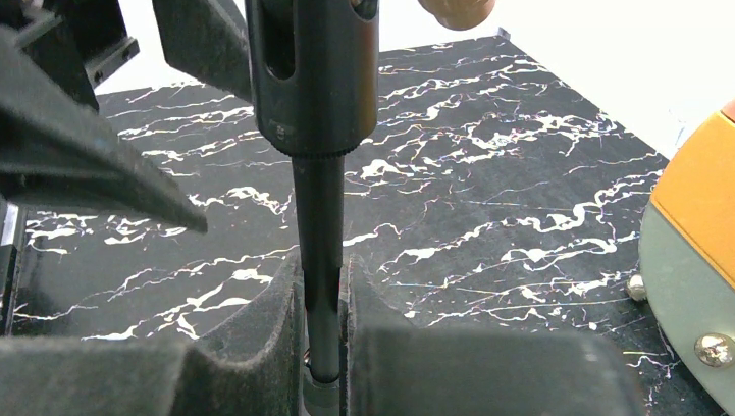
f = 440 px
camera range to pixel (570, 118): 23.5 inches.
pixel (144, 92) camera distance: 22.7 inches.
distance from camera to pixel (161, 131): 20.5 inches.
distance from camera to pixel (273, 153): 19.9 inches.
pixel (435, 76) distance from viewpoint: 25.8 inches.
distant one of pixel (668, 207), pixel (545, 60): Pixel (545, 60).
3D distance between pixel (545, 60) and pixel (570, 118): 6.2 inches.
